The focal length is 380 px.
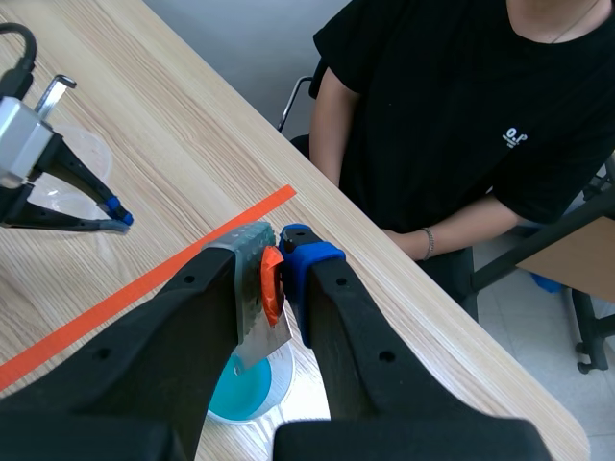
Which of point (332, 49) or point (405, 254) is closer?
point (405, 254)

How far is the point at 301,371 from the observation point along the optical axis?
1.390ft

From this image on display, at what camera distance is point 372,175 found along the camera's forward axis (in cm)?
72.0

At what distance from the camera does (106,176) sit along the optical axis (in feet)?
1.214

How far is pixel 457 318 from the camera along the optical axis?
53.7cm

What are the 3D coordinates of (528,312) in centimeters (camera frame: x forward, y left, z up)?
(168.2, -97.0, -37.9)

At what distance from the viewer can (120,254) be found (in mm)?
422

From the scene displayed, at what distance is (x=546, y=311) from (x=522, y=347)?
0.916 ft

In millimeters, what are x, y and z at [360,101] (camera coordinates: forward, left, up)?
(732, -93, 248)

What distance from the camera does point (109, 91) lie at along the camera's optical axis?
1.752 feet

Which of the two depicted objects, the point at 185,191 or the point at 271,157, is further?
the point at 271,157

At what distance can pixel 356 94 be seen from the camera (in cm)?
73.7

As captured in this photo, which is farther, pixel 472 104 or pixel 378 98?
pixel 378 98

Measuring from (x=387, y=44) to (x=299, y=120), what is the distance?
43.8 cm

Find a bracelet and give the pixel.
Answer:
(428, 243)

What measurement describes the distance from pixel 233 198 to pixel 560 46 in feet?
1.671

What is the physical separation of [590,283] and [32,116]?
1466 mm

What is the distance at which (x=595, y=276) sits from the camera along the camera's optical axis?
1.165 metres
